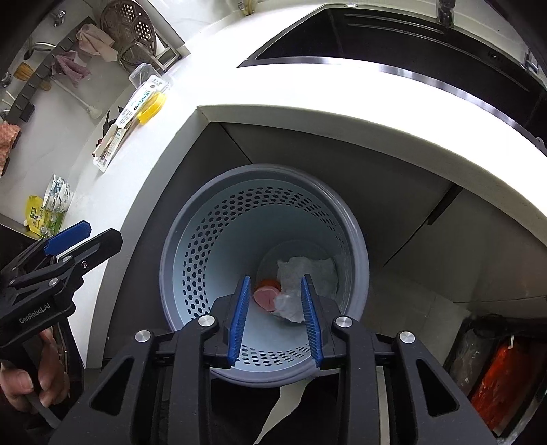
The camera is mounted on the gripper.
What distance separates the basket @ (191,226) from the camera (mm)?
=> 293 mm
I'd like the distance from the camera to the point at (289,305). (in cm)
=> 41.7 cm
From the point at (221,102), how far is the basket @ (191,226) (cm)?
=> 17.9 cm
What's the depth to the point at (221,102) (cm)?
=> 22.8 cm
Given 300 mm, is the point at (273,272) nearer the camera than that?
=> no
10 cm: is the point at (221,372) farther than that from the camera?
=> yes
